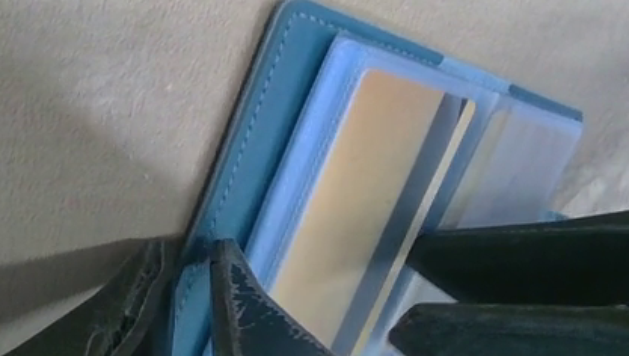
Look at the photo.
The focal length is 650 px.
How far into the scene is point (604, 160), counting from the camera? Answer: 29.1cm
How far into the scene is point (53, 144), counting from the camera? Answer: 12.0cm
How far into the scene is point (394, 139), counting from the camera? Answer: 17.8cm
How far into the scene is point (599, 178), counting from the camera? Answer: 29.8cm
How far into the scene is point (240, 317), counting from the camera? Answer: 9.5cm
How far into the scene is point (401, 58), counting from the camera? Answer: 16.8cm
the depth at point (110, 187)? Answer: 13.4cm
need distance point (604, 160) to point (401, 58) Answer: 16.0cm
